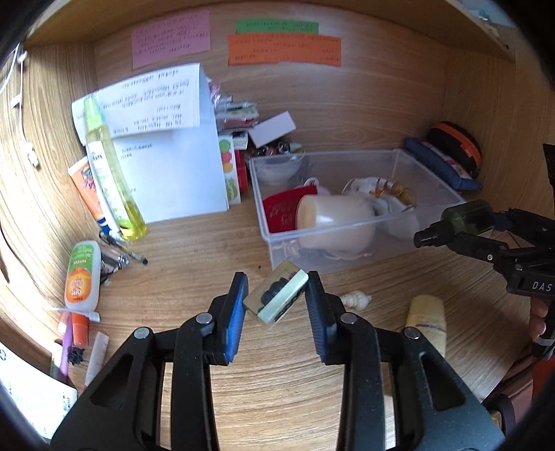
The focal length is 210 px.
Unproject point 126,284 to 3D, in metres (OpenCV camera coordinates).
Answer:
(-0.186, 0.075, 0.206)

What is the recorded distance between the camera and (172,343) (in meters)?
0.067

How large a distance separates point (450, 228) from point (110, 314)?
354 millimetres

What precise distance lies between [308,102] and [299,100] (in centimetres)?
1.8

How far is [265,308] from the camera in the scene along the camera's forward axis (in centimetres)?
9.4

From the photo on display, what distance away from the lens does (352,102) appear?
14.21 inches

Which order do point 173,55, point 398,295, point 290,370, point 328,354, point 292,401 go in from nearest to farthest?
1. point 328,354
2. point 292,401
3. point 290,370
4. point 398,295
5. point 173,55

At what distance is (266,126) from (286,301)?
0.926ft

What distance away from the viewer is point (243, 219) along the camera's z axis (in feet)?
0.976

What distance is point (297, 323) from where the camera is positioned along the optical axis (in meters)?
0.179

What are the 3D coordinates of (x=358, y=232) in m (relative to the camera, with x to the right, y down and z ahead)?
(0.073, 0.007, 0.181)

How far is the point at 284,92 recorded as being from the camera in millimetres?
333

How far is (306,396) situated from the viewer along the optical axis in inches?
4.95

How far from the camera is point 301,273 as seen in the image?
10.6 centimetres

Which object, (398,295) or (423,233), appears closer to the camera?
(423,233)

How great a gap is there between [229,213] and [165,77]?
0.677 feet

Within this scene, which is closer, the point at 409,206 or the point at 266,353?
the point at 266,353
